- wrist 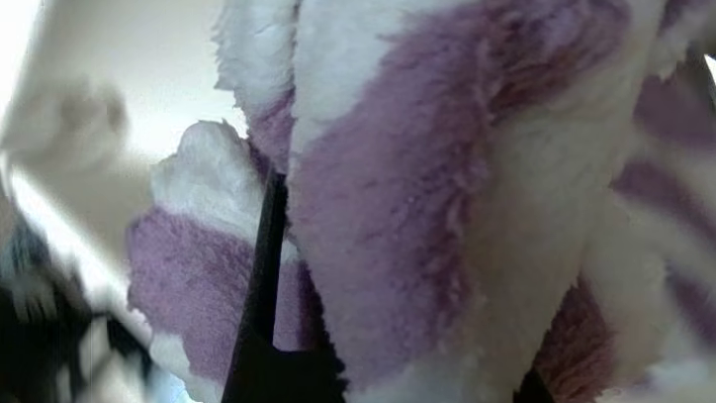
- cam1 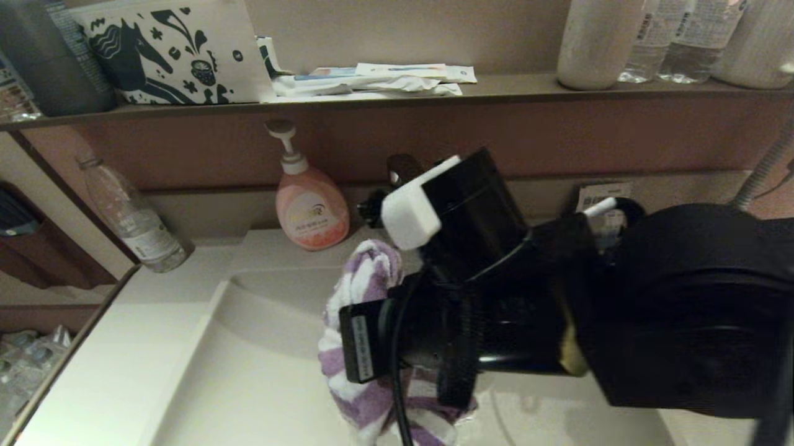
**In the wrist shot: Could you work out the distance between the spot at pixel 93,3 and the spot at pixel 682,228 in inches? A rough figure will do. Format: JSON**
{"result_in": 12}

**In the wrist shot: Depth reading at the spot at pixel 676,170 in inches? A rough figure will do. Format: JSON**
{"result_in": 11}

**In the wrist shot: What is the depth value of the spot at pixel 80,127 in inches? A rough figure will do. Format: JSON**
{"result_in": 14}

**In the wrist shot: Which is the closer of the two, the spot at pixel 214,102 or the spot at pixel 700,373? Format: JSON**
{"result": "spot at pixel 700,373"}

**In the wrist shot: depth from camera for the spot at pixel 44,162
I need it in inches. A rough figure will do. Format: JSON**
{"result_in": 13}

